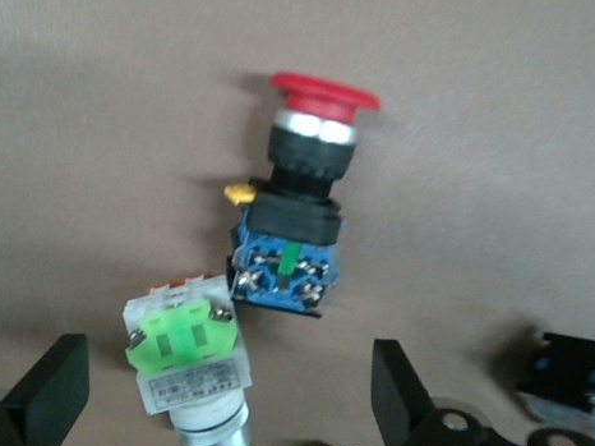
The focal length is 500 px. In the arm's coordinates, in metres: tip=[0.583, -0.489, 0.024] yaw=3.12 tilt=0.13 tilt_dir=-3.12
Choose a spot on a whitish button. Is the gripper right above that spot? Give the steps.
Whitish button: pixel (185, 362)
Where the gripper would land: (230, 368)
Error right in the picture: about -0.014 m
Error up in the picture: about 0.003 m
Picture right, in the arm's axes = (cos(yaw), sin(yaw)) = (cos(3.12), sin(3.12)) = (-1.000, 0.022)
Picture up, in the arm's axes = (-sin(yaw), cos(yaw)) = (-0.022, -1.000)
Move = error right * picture right + error up * picture up = -0.014 * (-1.000, 0.022) + 0.003 * (-0.022, -1.000) = (0.014, -0.003) m
New position = tip + move = (0.583, -0.489) + (0.014, -0.003) = (0.597, -0.492) m
Length of the move = sqrt(0.014^2 + (-0.003)^2) = 0.014 m
Lined up (within 0.02 m)? 0.014 < 0.02, so yes
